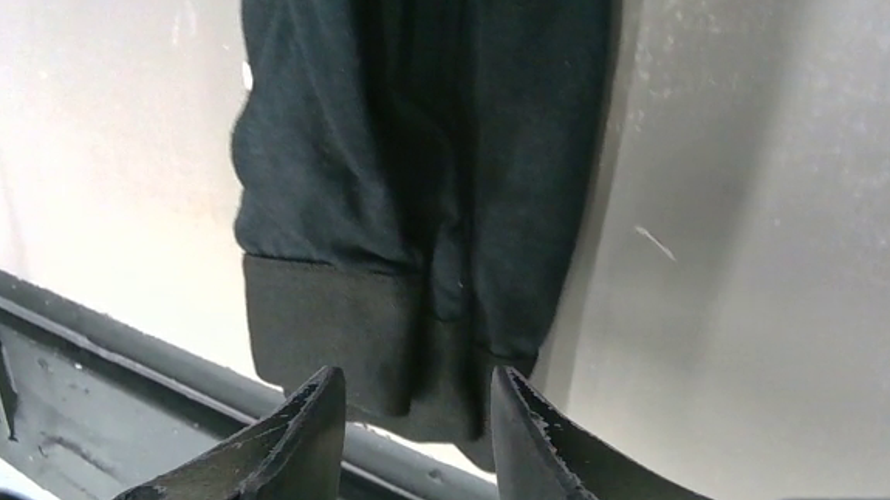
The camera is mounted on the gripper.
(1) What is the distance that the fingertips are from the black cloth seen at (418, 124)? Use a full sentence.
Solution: The Euclidean distance from the gripper fingertips to the black cloth seen at (418, 124) is 6.2cm.
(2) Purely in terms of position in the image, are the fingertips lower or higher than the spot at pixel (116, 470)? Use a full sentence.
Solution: The fingertips are higher in the image.
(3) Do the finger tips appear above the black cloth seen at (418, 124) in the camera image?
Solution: No.
